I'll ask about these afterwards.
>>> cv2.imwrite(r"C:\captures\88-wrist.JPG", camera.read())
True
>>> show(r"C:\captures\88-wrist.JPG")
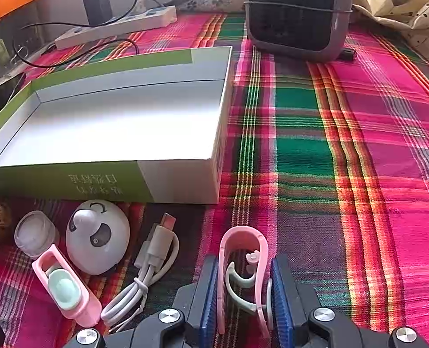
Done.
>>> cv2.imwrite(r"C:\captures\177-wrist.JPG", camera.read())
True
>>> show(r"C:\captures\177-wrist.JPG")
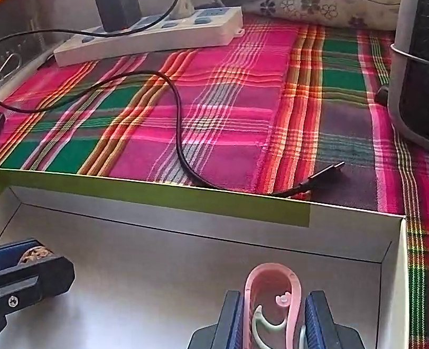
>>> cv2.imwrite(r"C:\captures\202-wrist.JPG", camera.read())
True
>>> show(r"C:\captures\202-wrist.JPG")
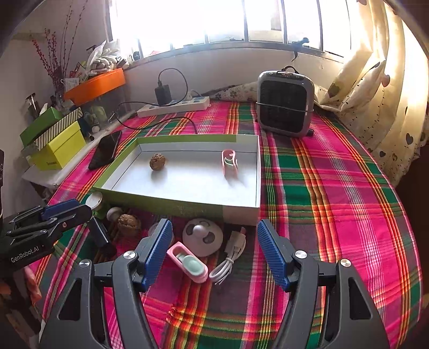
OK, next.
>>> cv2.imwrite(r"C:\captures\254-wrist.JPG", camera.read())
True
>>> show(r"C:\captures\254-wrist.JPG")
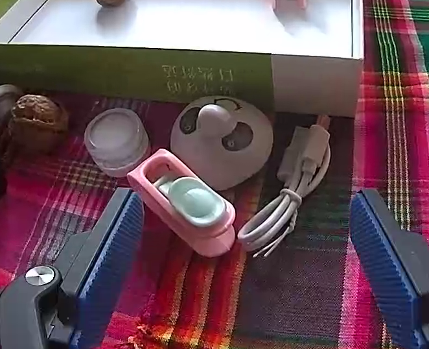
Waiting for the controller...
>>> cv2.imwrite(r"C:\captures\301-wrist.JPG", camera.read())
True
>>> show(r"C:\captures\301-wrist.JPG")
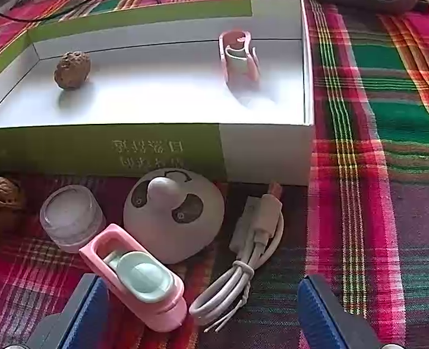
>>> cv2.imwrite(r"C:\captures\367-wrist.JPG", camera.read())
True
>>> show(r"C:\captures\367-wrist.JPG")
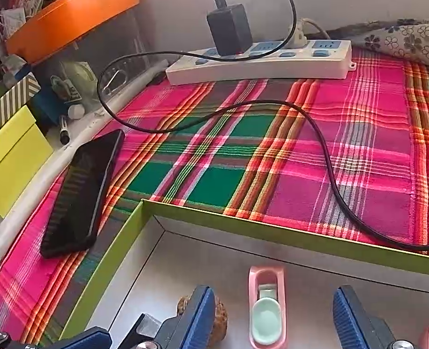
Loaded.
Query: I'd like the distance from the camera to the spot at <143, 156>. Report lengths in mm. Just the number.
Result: 299
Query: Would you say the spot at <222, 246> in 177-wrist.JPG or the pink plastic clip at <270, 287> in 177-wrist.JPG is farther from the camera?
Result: spot at <222, 246> in 177-wrist.JPG
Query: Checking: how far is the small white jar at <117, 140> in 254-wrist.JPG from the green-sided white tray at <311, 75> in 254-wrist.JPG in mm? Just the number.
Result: 86
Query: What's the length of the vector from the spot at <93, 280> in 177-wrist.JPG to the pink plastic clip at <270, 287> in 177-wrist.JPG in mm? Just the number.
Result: 90
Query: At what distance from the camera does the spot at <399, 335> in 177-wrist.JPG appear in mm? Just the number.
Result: 80
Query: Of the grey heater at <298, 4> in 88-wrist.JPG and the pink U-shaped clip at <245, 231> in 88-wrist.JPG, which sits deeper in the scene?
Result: grey heater
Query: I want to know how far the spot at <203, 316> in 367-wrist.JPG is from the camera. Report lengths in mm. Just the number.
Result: 96
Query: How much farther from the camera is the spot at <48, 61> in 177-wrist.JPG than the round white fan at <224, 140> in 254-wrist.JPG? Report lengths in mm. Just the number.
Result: 301
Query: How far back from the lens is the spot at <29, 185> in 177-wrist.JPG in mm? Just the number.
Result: 184
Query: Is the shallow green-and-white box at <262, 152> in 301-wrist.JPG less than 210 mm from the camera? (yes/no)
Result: Yes
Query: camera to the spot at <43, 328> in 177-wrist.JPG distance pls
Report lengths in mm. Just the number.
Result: 137
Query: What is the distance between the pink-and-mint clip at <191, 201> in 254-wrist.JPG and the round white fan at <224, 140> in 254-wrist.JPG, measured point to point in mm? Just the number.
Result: 32
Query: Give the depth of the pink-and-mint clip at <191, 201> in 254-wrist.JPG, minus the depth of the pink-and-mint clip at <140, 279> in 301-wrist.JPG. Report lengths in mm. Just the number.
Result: 21
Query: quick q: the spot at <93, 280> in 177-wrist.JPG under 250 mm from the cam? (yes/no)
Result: Yes
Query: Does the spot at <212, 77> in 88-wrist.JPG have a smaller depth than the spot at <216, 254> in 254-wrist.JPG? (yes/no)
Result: No
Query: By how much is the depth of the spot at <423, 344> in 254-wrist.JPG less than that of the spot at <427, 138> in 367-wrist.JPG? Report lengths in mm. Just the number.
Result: 128
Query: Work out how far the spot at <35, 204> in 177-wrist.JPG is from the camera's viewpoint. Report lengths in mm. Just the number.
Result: 200
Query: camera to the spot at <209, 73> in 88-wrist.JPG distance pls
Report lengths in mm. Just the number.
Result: 239
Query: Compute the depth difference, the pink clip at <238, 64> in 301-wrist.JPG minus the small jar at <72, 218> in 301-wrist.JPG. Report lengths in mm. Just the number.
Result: 74
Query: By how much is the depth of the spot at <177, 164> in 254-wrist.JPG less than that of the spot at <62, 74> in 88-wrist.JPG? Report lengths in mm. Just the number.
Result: 107
